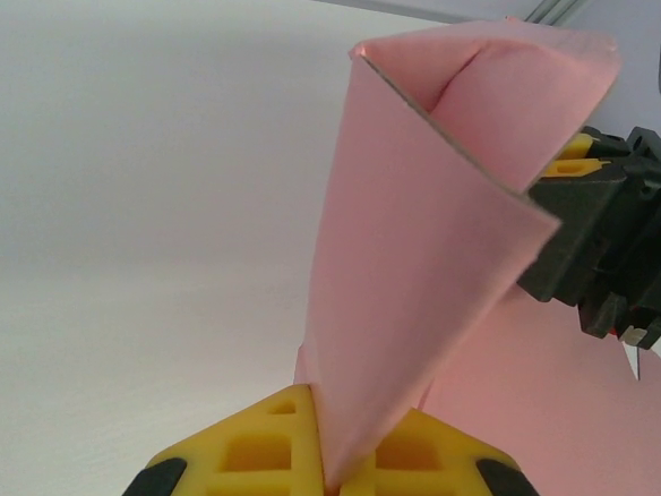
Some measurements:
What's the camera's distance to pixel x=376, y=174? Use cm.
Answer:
roughly 7 cm
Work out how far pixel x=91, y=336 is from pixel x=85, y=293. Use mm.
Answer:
roughly 30 mm
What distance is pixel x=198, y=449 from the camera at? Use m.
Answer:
roughly 0.07 m
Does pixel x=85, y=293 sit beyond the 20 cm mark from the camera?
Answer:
yes
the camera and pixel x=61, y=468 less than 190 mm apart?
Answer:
no
